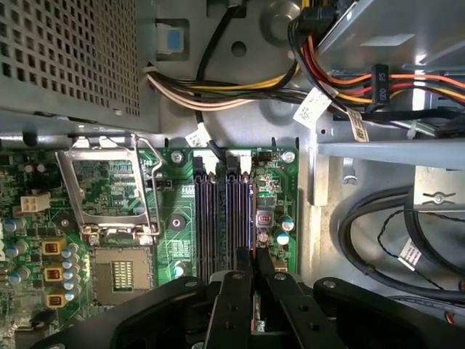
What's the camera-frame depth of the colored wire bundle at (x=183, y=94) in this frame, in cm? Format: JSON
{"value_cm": 17.5}
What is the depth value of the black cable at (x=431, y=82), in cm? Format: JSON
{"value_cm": 16.4}
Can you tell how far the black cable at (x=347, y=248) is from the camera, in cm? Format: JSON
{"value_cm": 20.3}
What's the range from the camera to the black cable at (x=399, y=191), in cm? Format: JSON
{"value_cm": 19.1}
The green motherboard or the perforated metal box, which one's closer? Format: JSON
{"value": "perforated metal box"}
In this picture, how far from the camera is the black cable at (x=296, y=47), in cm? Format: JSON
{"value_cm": 13.1}
